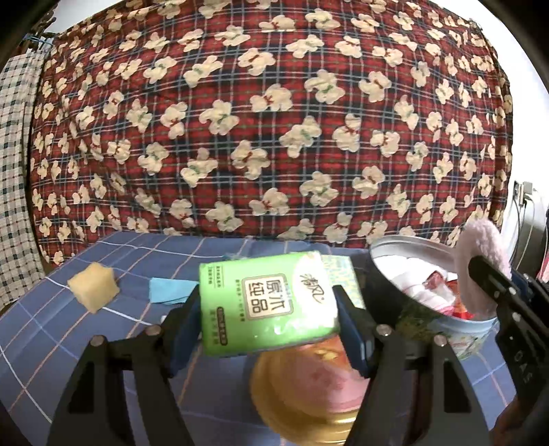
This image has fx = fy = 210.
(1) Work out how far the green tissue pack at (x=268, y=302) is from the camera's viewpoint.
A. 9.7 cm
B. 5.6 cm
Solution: A
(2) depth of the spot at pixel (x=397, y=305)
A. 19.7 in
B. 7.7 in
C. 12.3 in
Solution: B
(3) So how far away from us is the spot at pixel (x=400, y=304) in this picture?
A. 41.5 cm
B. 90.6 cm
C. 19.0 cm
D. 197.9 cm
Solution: C
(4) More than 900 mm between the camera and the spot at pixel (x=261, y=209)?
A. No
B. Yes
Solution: A
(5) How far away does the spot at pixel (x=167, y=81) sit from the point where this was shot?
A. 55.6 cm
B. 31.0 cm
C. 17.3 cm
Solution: B
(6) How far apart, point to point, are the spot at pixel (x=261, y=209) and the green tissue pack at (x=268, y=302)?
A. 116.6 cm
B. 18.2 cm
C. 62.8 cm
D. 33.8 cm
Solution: D
